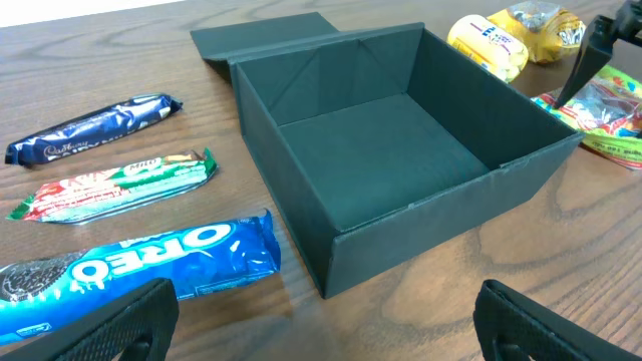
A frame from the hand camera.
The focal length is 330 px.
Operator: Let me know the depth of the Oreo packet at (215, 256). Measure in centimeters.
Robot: I'd say 19.7 cm.
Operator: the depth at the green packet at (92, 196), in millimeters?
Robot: 236 mm from the camera.
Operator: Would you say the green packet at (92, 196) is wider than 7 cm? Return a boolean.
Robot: False
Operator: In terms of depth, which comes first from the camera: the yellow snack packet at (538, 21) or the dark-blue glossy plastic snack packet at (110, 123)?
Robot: That's the dark-blue glossy plastic snack packet.
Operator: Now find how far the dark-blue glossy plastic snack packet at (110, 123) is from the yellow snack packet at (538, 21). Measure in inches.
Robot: About 21.2 in.
